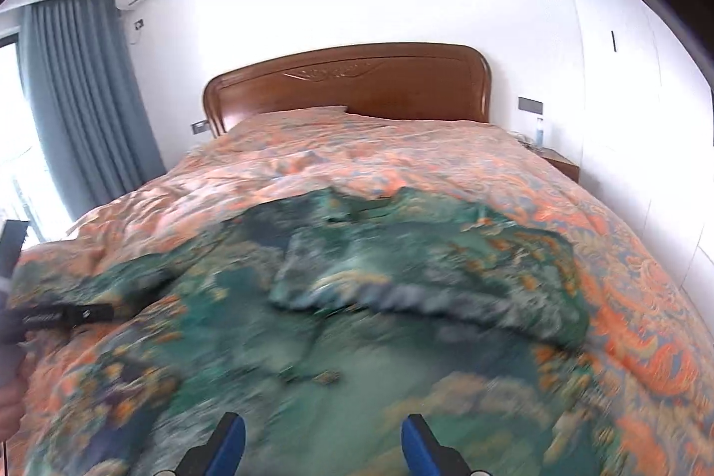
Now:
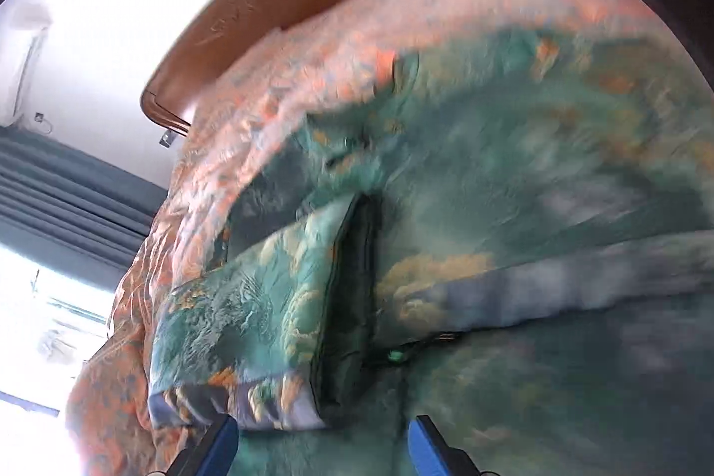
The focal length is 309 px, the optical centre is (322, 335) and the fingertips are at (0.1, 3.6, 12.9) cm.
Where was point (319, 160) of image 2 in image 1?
[323, 215]
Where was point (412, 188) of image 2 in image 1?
[369, 246]
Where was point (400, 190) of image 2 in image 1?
[361, 245]
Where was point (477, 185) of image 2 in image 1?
[400, 256]
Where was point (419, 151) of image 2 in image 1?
[382, 235]
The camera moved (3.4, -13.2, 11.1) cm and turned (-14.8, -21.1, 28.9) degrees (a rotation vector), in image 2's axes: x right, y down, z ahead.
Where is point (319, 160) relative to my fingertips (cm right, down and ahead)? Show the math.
Match in image 1: (323, 215)
Lens distortion: too large to triangulate
Depth: about 25.0 cm
Right of the camera: about -0.3 cm
Down from the camera: about -16.0 cm
From the fingertips = (right, down, depth) - fingertips = (-0.3, -16.0, 25.0) - (0.1, 3.6, 12.9) = (-0.4, -19.6, 12.1) cm
Would the fingertips close on that exact spot? no
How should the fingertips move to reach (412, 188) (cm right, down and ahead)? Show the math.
Match in image 1: (369, 246)
Lens distortion: too large to triangulate
Depth: about 15.7 cm
Right of the camera: about 5.2 cm
Down from the camera: about -8.4 cm
From the fingertips = (right, down, depth) - fingertips = (5.2, -8.4, 15.7) - (0.1, 3.6, 12.9) = (5.1, -12.0, 2.8) cm
Would the fingertips close on that exact spot? no
